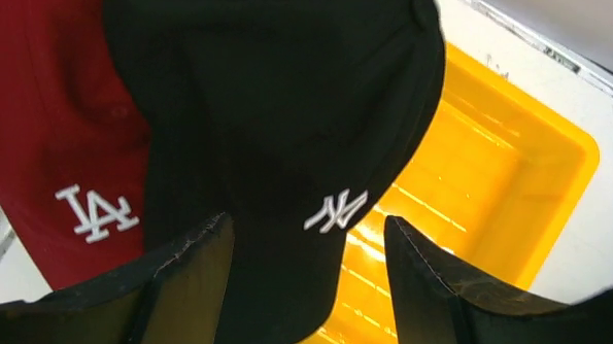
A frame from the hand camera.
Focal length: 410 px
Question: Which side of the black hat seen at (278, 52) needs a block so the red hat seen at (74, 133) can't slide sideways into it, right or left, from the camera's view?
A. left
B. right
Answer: A. left

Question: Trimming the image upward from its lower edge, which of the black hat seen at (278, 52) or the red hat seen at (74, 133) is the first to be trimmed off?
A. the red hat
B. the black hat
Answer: A. the red hat

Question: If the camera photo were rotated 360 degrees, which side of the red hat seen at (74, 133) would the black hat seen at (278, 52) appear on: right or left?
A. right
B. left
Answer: A. right

